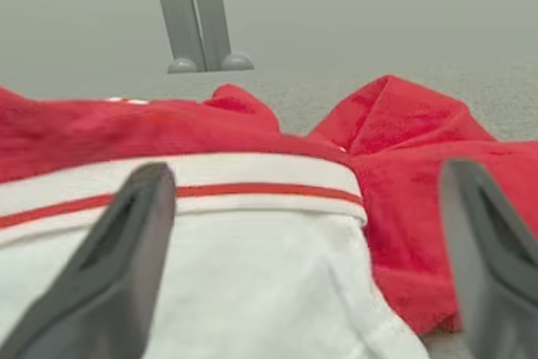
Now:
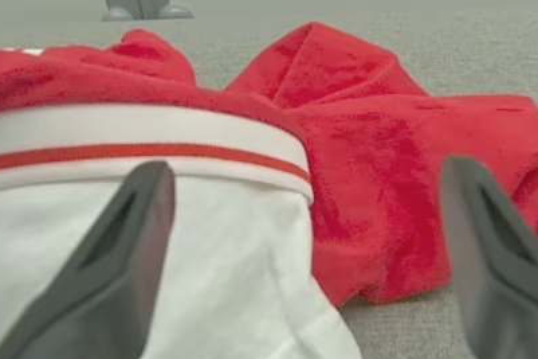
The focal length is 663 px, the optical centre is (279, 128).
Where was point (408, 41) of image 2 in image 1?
[470, 90]
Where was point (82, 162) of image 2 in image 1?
[208, 201]
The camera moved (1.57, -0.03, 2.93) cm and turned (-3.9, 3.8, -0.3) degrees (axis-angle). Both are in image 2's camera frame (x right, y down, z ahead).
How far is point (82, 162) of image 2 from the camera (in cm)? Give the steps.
Match in image 1: (208, 201)
Lens distortion: small
With the camera's turn undone = (208, 201) rotated by (3.9, -3.8, 0.3) degrees = (163, 156)
Shift in x = 163 - 82 = 81 px
Pixels from centre = 163 - 279 = -116 px
Depth = (focal length * move right - pixels from centre * move ahead) / shift = (663 * 1.57 - (-116) * 2.93) / 81 = (1040.91 - (-339.88)) / 81 = 1380.79 / 81 = 17.0 cm
